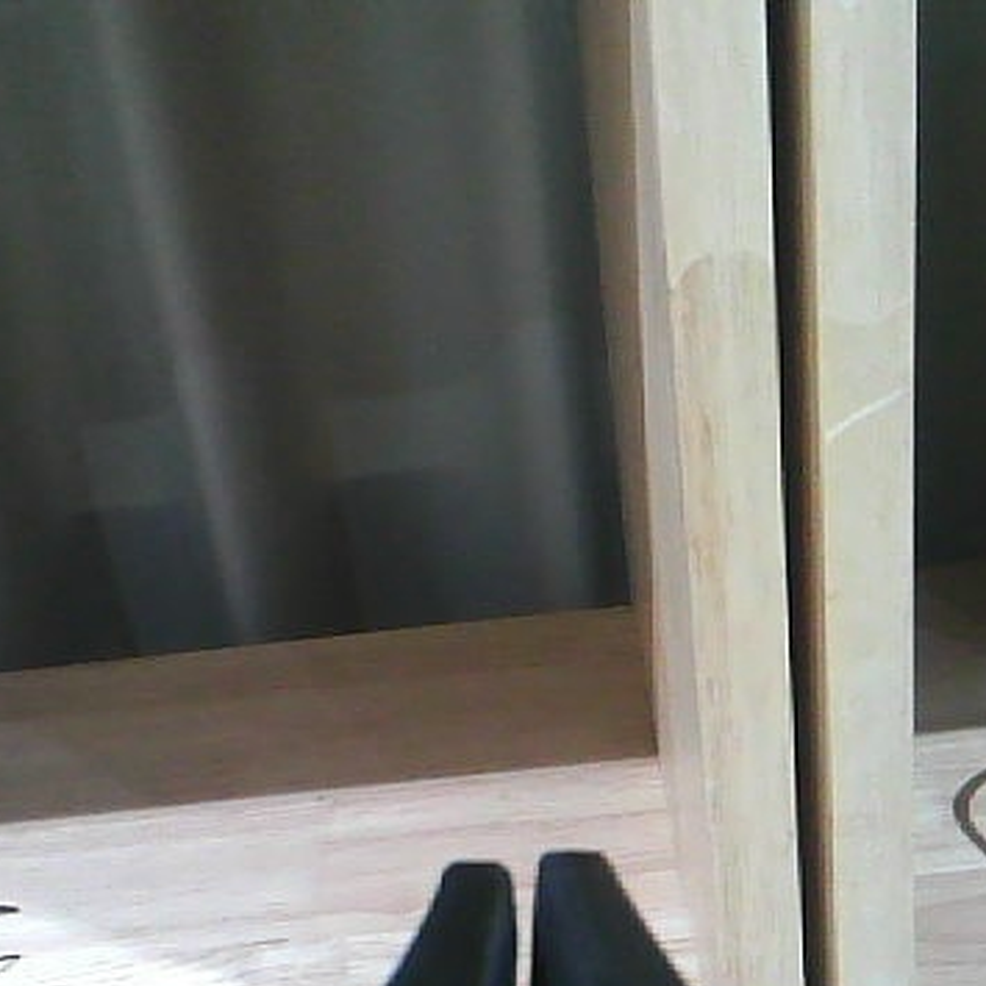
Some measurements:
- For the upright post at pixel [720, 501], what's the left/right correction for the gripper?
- Right by 3.7 cm
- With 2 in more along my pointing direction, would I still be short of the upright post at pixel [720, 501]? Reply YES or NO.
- YES
